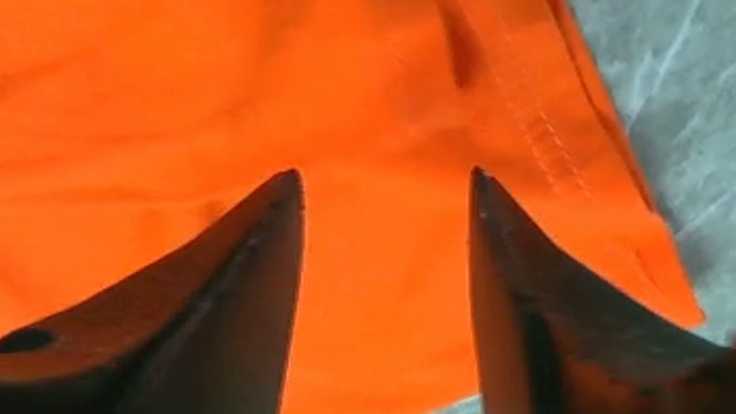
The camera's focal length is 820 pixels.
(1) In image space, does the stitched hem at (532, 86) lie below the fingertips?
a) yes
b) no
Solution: b) no
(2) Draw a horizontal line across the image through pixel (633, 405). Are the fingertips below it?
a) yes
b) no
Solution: b) no
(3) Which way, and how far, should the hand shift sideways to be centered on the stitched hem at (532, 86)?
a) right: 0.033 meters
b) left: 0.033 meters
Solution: a) right: 0.033 meters
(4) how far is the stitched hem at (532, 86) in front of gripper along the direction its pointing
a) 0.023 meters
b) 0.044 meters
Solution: b) 0.044 meters
